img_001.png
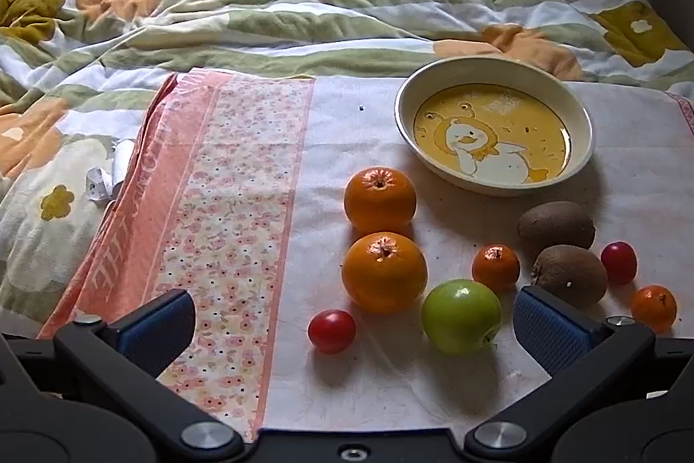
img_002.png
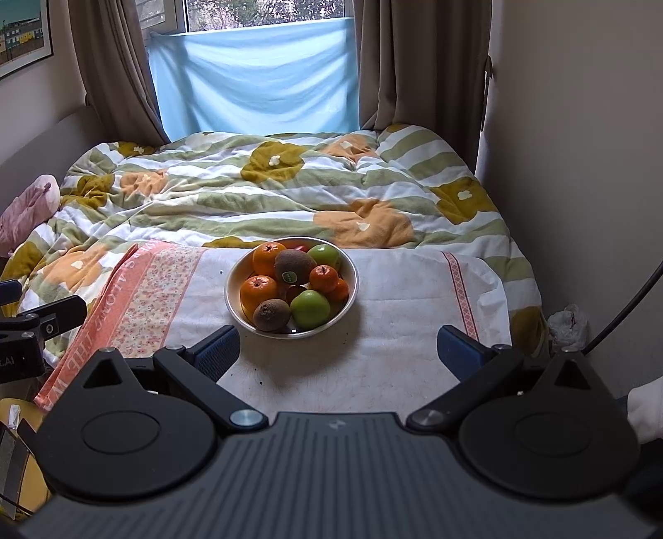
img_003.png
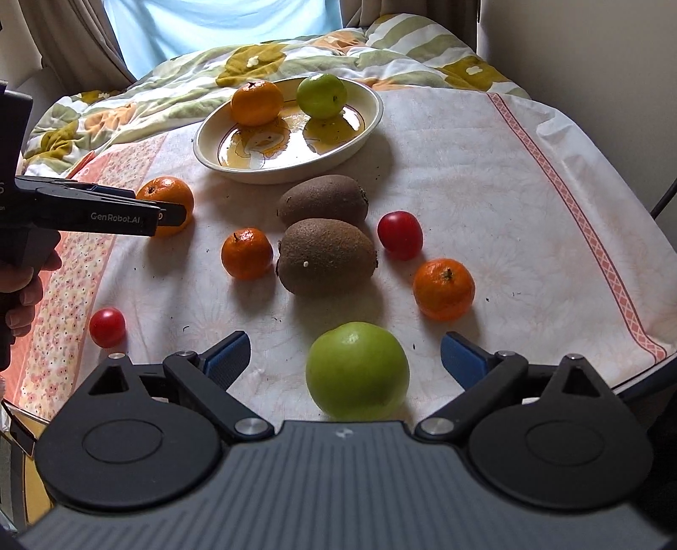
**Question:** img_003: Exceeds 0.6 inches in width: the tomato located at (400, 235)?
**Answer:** yes

